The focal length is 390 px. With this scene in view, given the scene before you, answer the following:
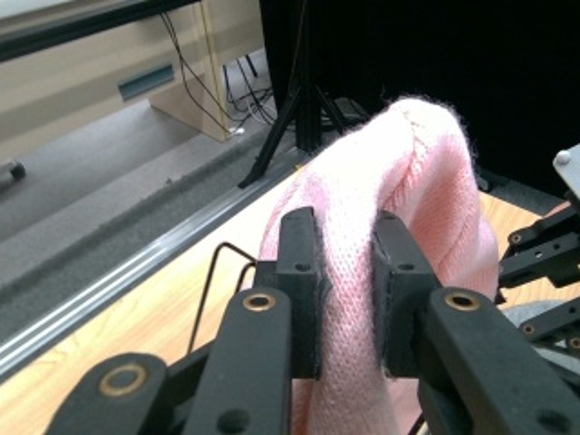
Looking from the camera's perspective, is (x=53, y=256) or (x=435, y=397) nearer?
(x=435, y=397)

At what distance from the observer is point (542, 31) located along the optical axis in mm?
1039

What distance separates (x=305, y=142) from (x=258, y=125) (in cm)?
31.3

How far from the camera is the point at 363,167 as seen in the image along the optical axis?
10.4 centimetres

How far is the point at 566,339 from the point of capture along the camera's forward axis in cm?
19.3

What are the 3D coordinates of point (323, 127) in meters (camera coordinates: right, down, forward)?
(0.147, -0.391, 1.711)

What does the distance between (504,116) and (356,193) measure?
1.39m

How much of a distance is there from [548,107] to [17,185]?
1.91 meters

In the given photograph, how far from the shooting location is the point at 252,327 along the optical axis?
0.214ft

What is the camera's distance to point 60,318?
1.11 metres

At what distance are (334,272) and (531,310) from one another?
397mm

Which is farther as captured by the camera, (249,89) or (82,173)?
(249,89)

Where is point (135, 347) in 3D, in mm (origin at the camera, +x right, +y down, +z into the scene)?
(-157, 132, 402)

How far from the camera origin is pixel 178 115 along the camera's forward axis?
1868 mm

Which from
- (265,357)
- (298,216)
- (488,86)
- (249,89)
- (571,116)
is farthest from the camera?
(249,89)

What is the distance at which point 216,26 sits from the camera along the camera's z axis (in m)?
1.49

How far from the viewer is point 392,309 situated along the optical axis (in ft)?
0.26

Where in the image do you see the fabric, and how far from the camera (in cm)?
(403, 182), 11.3 cm
